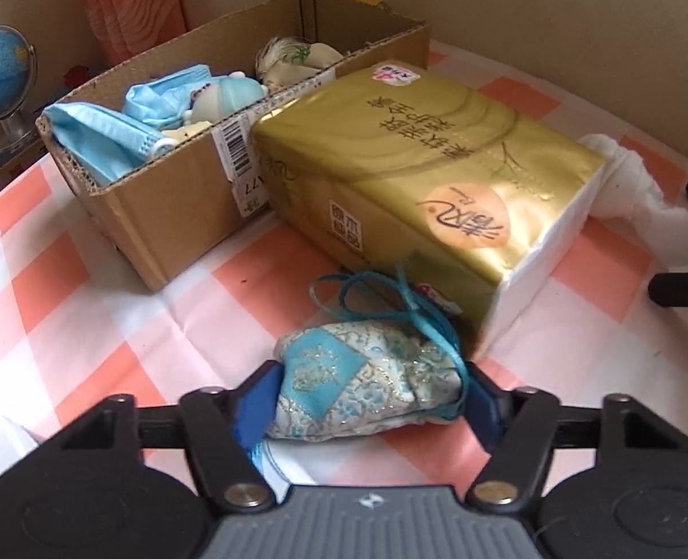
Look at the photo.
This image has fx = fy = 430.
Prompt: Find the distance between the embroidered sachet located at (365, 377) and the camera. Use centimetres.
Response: 13.1cm.

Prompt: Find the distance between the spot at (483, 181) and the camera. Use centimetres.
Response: 14.5cm.

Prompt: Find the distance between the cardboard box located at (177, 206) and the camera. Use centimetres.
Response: 17.9cm.

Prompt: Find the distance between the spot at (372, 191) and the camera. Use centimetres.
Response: 14.8cm.

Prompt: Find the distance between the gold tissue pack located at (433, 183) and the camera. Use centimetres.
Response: 14.5cm.

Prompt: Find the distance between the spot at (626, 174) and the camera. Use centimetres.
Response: 17.6cm.

